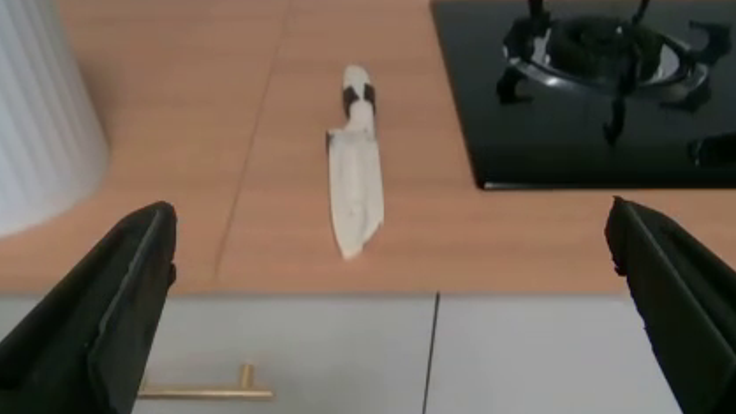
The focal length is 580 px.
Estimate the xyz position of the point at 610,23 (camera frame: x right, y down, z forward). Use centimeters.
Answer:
(26.8, -20.3, 65.3)

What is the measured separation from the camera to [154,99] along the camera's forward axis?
1.897 feet

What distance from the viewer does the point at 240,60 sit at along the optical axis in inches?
25.24

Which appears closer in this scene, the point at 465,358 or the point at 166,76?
the point at 465,358

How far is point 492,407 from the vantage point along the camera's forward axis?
529mm

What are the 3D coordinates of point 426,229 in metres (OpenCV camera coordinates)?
(0.043, 0.017, 0.430)

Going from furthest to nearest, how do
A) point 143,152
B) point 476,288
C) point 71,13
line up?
point 71,13 → point 143,152 → point 476,288

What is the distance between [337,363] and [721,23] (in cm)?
60.4

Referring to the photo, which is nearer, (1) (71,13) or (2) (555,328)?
(2) (555,328)

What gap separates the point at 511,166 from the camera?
486mm

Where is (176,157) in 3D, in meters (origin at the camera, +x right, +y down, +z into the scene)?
(-0.168, -0.043, 0.501)

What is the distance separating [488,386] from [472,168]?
0.191 m

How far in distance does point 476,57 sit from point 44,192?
441 mm

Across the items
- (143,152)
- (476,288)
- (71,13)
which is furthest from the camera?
(71,13)

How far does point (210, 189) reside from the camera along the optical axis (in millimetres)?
467

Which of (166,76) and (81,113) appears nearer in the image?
(81,113)

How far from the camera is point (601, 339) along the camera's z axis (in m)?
0.443

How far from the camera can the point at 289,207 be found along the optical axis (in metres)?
0.451

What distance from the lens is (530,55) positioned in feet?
2.053

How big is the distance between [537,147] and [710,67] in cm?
25.6

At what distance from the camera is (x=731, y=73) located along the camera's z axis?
23.96 inches

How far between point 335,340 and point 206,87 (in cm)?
30.8

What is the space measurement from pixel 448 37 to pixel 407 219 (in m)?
0.313
